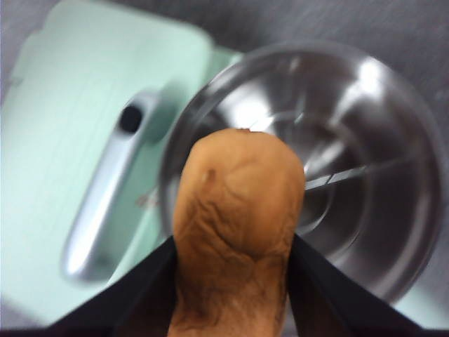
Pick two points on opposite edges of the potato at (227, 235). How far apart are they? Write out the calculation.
True size ≈ 3.9 cm
Edge pixels: (172, 227), (291, 246)
Size in pixels = √((291 − 172)² + (246 − 227)²) = 121 px
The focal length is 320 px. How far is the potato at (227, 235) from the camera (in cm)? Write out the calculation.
Distance from the camera = focal length × true size / size in pixels = 320 × 3.9 / 121 = 10.3 cm
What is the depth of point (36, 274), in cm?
25.5
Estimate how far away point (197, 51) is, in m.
0.24
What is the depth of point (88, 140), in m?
0.25
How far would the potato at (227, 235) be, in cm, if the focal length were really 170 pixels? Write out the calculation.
Distance from the camera = focal length × true size / size in pixels = 170 × 3.9 / 121 = 5.5 cm
